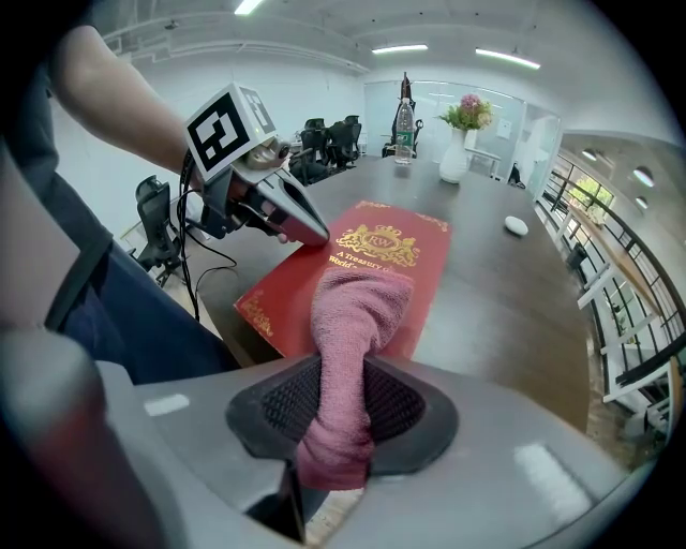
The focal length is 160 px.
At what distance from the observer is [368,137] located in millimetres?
3727

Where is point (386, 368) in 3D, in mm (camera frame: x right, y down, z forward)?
(24, 51, 80)

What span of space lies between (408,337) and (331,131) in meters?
3.480

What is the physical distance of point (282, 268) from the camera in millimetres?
187

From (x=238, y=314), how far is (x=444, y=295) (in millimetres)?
283

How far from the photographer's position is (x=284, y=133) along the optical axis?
2598 millimetres

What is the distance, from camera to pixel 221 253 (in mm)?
296

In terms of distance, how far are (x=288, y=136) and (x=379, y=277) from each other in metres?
4.069

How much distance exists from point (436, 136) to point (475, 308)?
4.721 metres

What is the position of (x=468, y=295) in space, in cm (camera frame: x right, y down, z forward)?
(17.4, 2.8, 19.0)

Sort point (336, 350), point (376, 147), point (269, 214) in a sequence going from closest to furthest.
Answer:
point (336, 350) < point (269, 214) < point (376, 147)

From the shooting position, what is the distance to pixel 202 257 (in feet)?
0.986

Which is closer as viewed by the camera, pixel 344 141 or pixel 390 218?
pixel 390 218

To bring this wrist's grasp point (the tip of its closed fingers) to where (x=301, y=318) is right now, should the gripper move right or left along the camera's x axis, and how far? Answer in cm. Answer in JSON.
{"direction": "left", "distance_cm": 3.0}

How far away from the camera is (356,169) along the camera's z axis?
2.082 feet

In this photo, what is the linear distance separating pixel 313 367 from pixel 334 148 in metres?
3.495

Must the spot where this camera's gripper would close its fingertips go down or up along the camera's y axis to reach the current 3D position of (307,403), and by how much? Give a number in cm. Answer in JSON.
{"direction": "down", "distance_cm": 2.0}

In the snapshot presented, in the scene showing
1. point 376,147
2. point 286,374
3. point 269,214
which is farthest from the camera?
point 376,147

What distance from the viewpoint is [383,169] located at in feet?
2.050

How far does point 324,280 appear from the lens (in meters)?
0.126

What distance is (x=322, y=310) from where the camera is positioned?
4.49 inches

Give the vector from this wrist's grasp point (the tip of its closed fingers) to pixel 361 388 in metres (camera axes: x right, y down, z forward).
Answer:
(0.019, 0.017, -0.018)

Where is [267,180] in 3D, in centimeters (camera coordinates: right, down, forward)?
(-7.8, -9.7, 14.4)

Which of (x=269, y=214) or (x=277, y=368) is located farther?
(x=269, y=214)

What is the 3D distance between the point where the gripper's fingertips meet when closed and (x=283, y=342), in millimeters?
46

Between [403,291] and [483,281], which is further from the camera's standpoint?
[483,281]

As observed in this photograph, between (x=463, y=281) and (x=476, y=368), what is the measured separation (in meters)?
0.124
